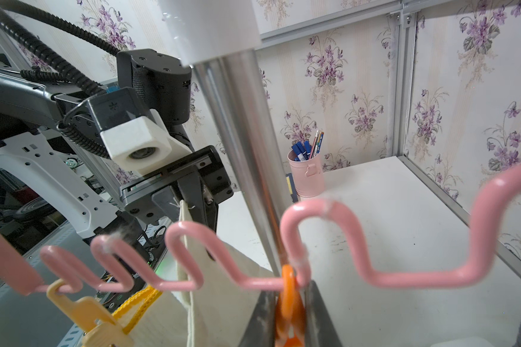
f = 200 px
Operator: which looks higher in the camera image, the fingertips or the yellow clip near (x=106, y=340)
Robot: the fingertips
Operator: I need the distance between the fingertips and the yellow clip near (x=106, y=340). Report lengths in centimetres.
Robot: 16.1cm
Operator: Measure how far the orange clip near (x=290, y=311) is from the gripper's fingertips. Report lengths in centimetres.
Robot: 2.3cm
